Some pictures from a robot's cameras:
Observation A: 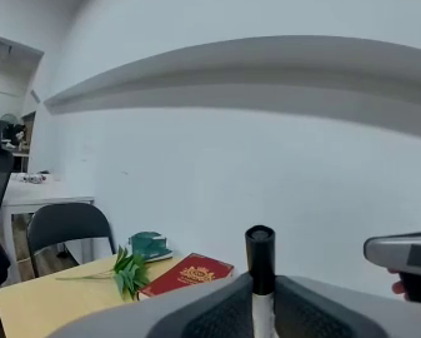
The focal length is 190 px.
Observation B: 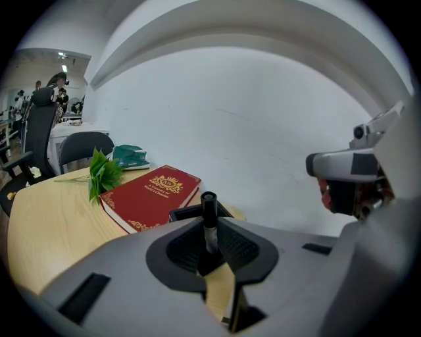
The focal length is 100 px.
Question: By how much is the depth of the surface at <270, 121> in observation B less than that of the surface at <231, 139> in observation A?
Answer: 39.3 centimeters

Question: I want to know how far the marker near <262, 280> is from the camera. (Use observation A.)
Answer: 9.9 centimeters

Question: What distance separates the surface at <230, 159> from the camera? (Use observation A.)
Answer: 64.8 centimeters

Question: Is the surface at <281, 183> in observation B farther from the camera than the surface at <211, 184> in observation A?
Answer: no

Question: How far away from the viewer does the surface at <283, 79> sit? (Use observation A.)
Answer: 55.5 centimeters

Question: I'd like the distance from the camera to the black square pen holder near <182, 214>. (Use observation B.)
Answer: 13.5 centimeters

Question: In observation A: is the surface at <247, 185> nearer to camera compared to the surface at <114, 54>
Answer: yes

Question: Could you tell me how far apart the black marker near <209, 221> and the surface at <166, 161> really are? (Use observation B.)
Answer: 39.8 centimeters

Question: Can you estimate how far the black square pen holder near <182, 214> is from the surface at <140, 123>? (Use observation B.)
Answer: 58.3 centimeters

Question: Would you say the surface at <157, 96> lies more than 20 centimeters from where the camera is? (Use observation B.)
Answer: yes

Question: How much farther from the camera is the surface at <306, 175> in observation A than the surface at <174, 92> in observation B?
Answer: 14.1 centimeters

